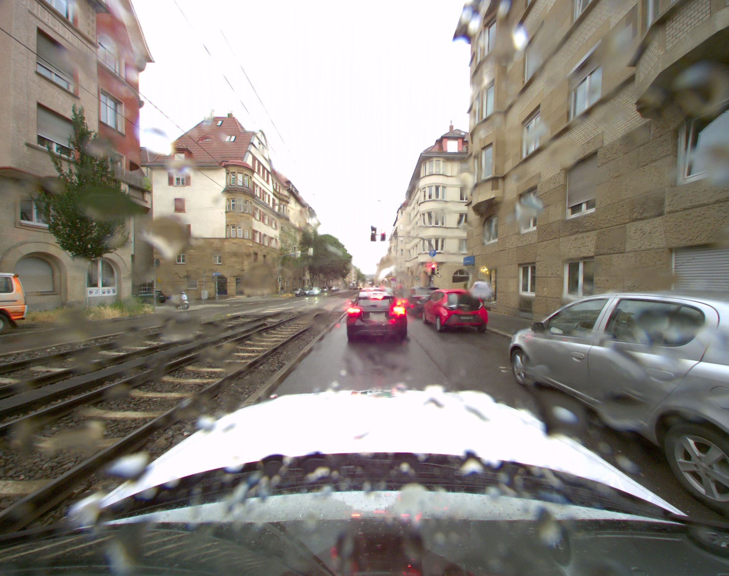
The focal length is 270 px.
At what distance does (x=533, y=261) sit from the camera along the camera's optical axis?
37.3ft

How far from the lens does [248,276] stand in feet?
118

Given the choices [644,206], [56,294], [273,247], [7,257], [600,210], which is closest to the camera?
[644,206]

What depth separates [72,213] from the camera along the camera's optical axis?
38.0ft

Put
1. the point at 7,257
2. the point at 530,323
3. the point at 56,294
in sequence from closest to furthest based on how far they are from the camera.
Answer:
the point at 530,323 < the point at 7,257 < the point at 56,294

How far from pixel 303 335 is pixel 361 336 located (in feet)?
8.45

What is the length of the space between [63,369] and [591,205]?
14633 mm

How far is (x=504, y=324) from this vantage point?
402 inches

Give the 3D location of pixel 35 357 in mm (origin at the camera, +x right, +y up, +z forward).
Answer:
(-7334, -1534, 5984)

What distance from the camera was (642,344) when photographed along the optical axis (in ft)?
7.90

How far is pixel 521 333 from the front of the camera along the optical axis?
431 cm

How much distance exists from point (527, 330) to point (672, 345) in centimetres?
199

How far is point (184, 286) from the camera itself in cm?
3476

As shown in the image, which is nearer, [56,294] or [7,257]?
[7,257]

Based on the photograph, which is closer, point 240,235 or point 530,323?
point 530,323

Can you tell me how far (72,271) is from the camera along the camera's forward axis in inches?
582

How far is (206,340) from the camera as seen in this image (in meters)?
7.65

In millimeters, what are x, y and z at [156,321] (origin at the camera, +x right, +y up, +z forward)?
(-9308, -1533, 11898)

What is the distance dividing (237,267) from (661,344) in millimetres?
37529

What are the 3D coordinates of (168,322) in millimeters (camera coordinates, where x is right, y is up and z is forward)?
(-8800, -1557, 11955)

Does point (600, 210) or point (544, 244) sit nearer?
point (600, 210)

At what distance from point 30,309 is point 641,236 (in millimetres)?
18648

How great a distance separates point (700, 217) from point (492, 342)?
4879 millimetres
